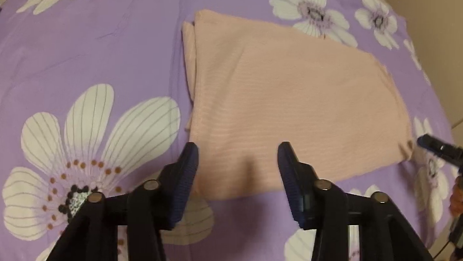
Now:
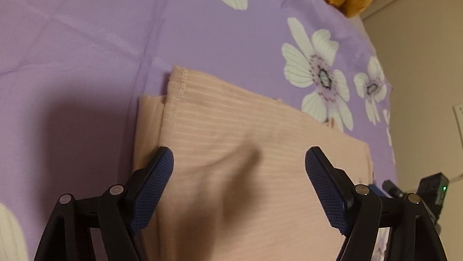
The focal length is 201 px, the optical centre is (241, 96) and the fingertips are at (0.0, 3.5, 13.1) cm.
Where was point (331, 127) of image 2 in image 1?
[323, 39]
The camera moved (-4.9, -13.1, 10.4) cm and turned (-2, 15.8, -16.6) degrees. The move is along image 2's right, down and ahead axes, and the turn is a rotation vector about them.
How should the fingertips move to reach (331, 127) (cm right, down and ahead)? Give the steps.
Match in image 1: (323, 39)
Lens distortion: too large to triangulate
Estimated depth ≈ 27.0 cm
Right of the camera ≈ 13.1 cm
Down from the camera ≈ 4.6 cm
Offset = (right, down, depth) − fingertips = (13.1, 4.6, 27.0) − (0.0, 3.5, 13.1) = (13.1, 1.1, 13.9) cm
Would the fingertips close on that exact spot? no
